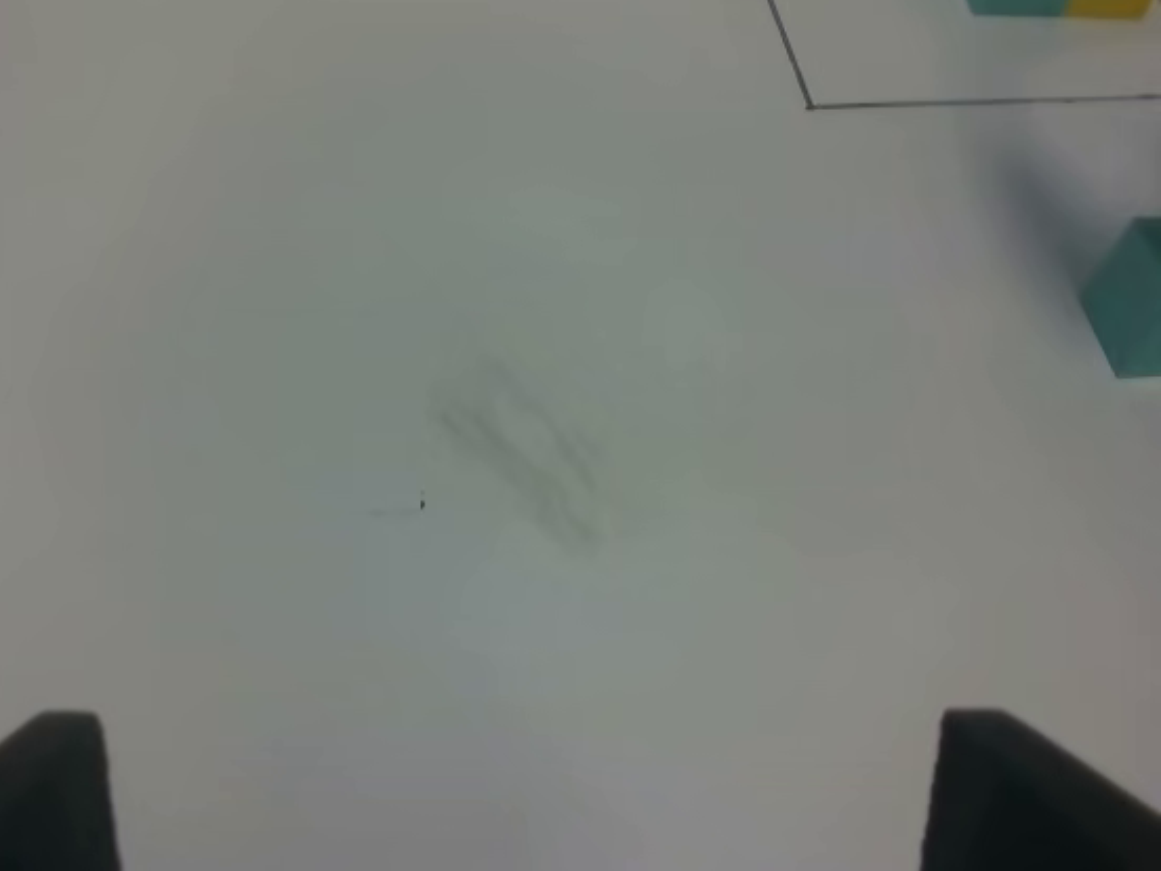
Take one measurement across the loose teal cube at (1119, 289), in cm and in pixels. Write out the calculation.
Physical size ~ 4.8 cm
Endpoints: (1119, 236), (1119, 377)
Size in pixels = 377 - 236 = 141 px
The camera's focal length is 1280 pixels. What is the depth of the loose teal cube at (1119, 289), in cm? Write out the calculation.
Depth = focal length * physical size / size in pixels = 1280 * 4.8 / 141 = 43.6 cm
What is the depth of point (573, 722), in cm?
36.6
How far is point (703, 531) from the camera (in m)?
0.405
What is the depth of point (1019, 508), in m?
0.416
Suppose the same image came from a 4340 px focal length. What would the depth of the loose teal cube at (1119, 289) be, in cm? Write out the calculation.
Depth = focal length * physical size / size in pixels = 4340 * 4.8 / 141 = 147.7 cm
